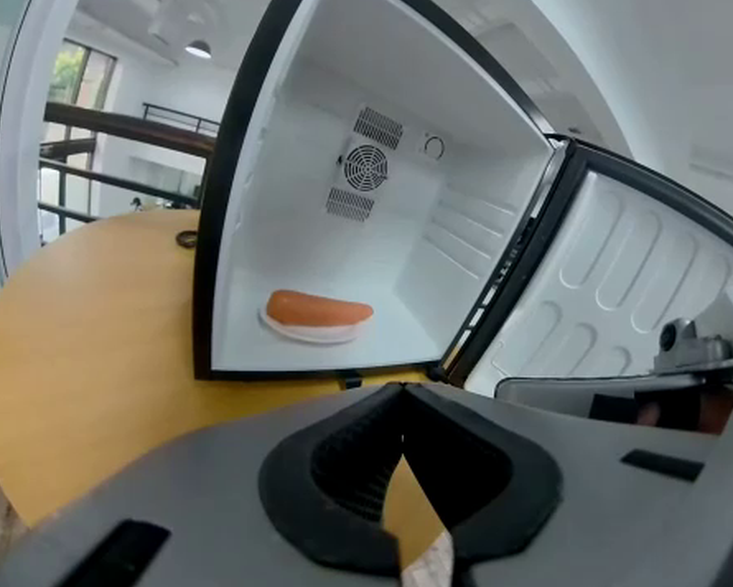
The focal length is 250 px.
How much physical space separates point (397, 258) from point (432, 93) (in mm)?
340

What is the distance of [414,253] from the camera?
1.758 feet

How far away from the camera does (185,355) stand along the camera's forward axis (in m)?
0.321

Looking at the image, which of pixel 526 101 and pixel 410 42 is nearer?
pixel 410 42

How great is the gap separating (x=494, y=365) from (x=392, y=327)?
7.65 inches

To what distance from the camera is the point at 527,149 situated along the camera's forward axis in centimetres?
28.9

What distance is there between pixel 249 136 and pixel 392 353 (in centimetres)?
35.5

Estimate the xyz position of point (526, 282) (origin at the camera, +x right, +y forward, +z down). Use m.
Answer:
(0.230, 0.316, -0.011)

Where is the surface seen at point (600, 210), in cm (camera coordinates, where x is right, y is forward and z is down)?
(31.4, 23.6, -10.5)

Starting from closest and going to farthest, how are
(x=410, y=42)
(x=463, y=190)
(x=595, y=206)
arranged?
1. (x=410, y=42)
2. (x=595, y=206)
3. (x=463, y=190)

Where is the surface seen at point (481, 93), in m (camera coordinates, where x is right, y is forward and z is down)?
(0.130, 0.214, -0.234)

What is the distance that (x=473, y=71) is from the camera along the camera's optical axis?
0.180m

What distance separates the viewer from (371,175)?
16.33 inches

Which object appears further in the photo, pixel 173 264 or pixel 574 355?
pixel 173 264

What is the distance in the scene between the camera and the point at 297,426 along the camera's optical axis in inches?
3.08

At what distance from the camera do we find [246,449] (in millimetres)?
65

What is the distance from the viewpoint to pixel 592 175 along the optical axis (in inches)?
9.01

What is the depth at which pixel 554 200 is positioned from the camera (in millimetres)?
273

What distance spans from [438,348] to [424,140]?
399 millimetres

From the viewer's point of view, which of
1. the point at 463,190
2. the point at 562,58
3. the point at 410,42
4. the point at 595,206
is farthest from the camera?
the point at 562,58

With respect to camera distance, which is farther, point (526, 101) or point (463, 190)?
point (463, 190)

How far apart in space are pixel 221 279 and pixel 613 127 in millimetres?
2587

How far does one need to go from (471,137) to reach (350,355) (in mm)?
423
